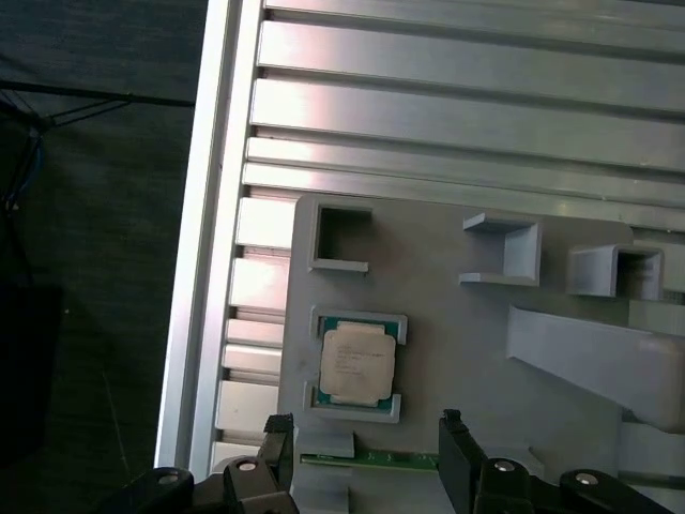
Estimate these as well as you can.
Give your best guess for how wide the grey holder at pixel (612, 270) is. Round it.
about 1 in
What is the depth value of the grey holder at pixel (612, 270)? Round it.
about 9 in
